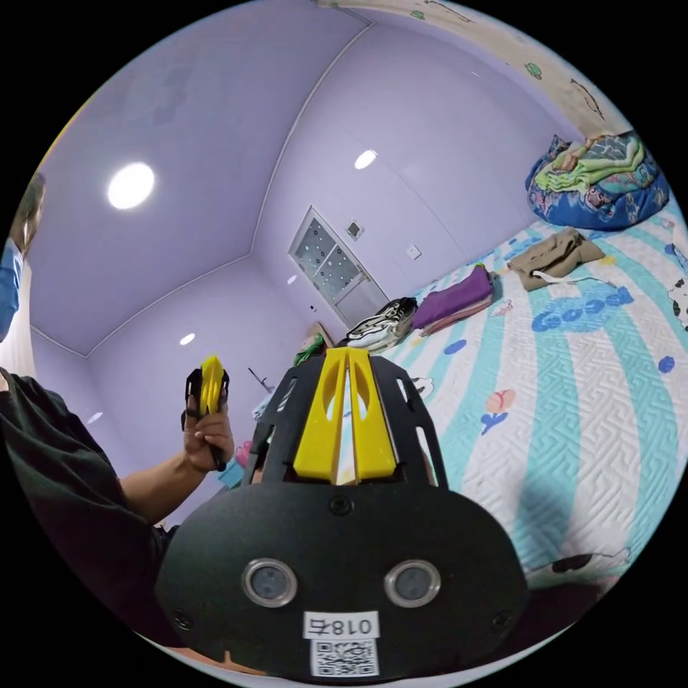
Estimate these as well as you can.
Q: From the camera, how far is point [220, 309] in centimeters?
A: 281.2 cm
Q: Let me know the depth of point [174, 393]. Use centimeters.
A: 221.9 cm
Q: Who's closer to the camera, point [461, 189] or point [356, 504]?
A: point [356, 504]
